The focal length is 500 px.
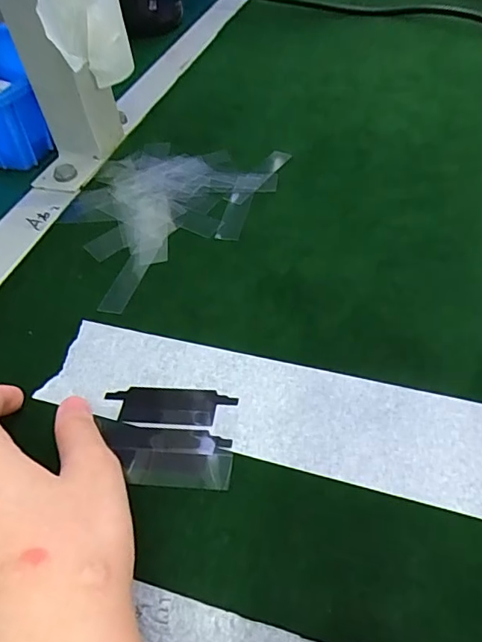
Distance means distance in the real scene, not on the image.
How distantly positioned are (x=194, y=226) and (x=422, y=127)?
0.213 m

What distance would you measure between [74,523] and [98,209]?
247 mm

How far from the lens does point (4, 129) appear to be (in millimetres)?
373

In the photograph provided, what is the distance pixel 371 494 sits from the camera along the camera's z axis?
20.2 cm

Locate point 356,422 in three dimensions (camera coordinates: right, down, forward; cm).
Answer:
(5.1, 4.5, 22.3)

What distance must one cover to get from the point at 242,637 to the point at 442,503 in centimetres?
8.8

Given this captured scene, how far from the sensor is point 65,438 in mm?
206

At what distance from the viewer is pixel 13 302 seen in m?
0.299

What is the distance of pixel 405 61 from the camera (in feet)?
1.593

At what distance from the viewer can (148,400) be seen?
243 millimetres

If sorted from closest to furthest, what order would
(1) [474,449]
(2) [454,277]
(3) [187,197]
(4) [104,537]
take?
(4) [104,537] < (1) [474,449] < (2) [454,277] < (3) [187,197]

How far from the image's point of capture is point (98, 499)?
0.554 feet

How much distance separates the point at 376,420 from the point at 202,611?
0.102 m

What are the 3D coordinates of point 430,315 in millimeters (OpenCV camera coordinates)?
(99, -3, 261)

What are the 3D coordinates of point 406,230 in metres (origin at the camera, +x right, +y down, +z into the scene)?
(0.102, -0.056, 0.305)

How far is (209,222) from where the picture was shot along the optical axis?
1.075ft

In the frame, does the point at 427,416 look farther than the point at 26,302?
No

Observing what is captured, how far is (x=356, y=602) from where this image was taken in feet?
0.590

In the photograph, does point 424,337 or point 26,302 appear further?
point 26,302

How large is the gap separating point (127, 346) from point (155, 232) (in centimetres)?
9.4

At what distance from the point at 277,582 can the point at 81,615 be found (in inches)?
3.10

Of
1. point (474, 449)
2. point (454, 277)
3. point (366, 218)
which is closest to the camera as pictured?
point (474, 449)
